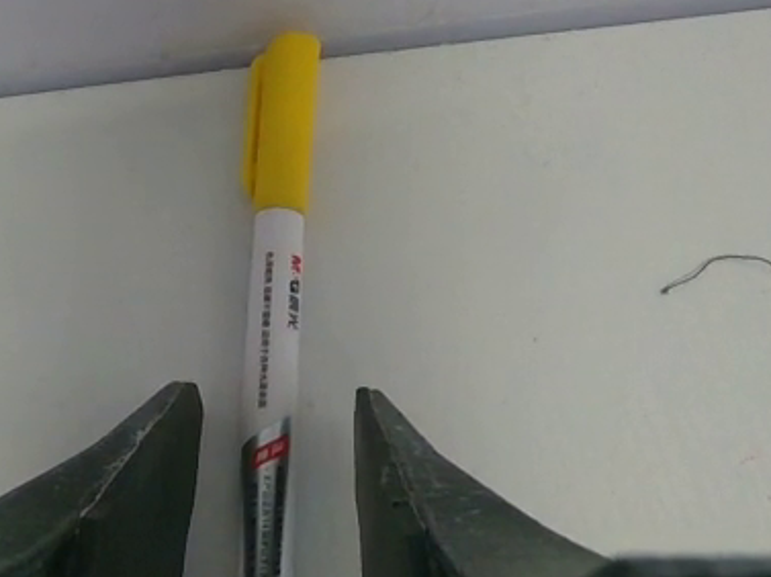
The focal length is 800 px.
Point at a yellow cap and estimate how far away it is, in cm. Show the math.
Location: (283, 74)
Edges: (248, 119), (311, 124)
Span in the image = √((311 - 248)² + (124 - 119)²) = 63 px
Physical span ≈ 1.4 cm
Depth = focal length × physical span / span in the image = 800 × 1.4 / 63 = 17.8 cm
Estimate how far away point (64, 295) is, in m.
0.160
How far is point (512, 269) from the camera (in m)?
0.181
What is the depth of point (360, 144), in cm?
18.3
